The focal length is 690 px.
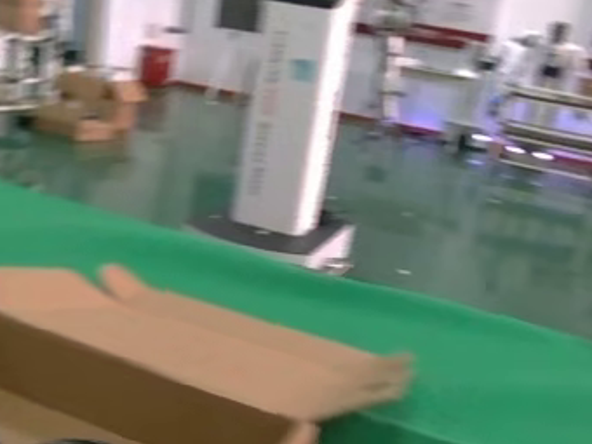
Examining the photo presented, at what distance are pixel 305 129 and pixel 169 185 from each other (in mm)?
1656

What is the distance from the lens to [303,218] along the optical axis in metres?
2.635

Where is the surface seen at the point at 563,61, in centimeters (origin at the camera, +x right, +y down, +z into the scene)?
(222.7, -133.2, 577.4)

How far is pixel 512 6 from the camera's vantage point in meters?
5.948

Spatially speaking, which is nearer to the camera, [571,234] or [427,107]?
[571,234]

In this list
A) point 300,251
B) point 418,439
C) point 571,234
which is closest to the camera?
point 418,439

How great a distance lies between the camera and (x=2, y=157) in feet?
13.270

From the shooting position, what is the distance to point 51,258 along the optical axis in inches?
26.96

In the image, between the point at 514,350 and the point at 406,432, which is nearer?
the point at 406,432

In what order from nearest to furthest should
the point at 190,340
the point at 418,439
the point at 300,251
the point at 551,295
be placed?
the point at 418,439
the point at 190,340
the point at 300,251
the point at 551,295

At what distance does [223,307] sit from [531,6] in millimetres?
5985

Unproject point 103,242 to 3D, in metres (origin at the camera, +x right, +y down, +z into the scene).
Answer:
(-0.214, 0.024, 0.753)

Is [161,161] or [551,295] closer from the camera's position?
[551,295]

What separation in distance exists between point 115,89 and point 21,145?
102.9 cm

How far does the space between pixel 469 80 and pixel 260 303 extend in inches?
222.08

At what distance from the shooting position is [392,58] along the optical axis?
120.71 inches

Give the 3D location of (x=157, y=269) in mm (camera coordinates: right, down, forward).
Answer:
(-145, 49, 709)

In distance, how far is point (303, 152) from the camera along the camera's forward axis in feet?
8.304

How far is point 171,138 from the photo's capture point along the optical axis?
5135 mm

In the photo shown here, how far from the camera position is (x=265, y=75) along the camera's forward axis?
2.495m

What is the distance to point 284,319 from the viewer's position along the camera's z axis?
642 mm

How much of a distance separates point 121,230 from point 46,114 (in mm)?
4507

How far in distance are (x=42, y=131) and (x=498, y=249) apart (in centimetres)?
319.6
